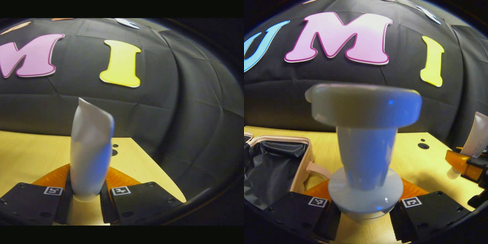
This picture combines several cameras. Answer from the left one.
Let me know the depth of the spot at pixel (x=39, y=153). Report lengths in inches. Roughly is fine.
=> 9 in
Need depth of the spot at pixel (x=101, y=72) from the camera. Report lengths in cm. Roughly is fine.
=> 35 cm
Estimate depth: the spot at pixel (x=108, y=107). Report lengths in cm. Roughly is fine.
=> 43 cm
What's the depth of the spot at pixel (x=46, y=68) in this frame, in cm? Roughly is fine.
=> 24 cm
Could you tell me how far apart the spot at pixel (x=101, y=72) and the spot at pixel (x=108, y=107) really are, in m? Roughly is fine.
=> 0.17 m
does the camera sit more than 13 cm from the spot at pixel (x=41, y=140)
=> Yes
